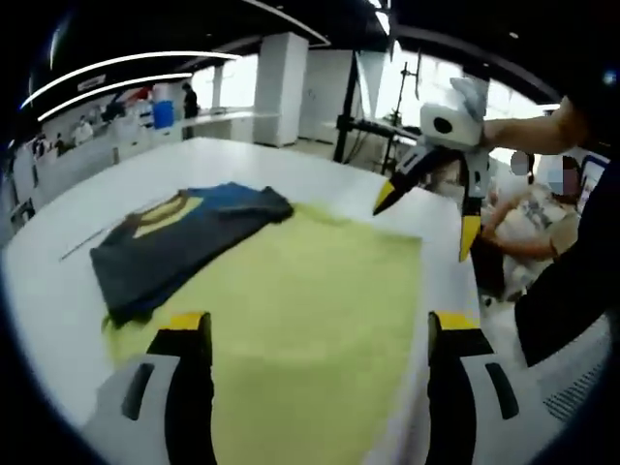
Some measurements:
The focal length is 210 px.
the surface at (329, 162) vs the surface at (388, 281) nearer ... The surface at (388, 281)
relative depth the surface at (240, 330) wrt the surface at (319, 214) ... -18 cm
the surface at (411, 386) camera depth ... 12 cm
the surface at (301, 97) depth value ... 396 cm
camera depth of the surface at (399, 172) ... 25 cm
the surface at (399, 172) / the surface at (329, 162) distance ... 39 cm
